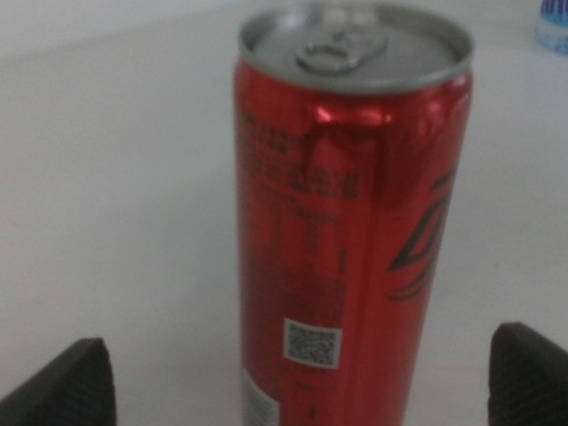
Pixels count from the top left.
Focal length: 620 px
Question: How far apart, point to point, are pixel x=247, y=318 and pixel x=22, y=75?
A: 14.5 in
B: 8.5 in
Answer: A

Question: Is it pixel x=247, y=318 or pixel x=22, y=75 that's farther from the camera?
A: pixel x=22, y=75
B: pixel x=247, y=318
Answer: A

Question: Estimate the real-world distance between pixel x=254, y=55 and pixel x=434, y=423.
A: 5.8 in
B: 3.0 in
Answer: A

